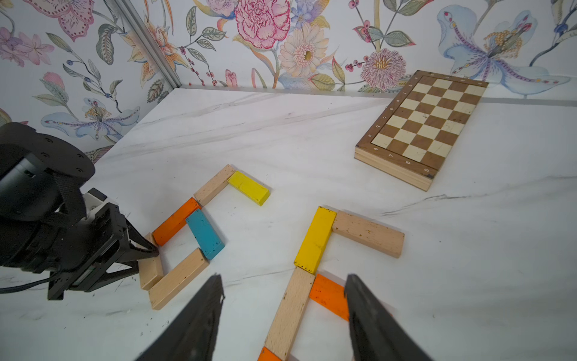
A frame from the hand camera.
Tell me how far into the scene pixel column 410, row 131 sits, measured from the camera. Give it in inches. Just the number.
13.4
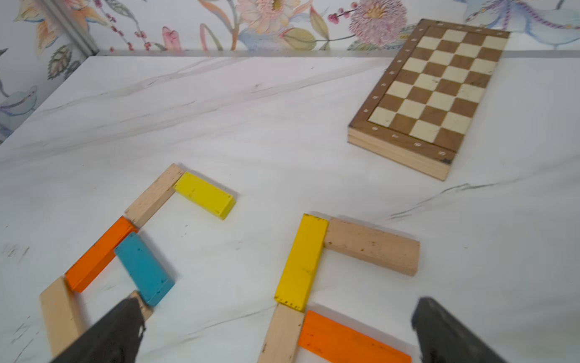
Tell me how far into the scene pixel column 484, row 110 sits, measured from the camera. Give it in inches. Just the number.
14.6
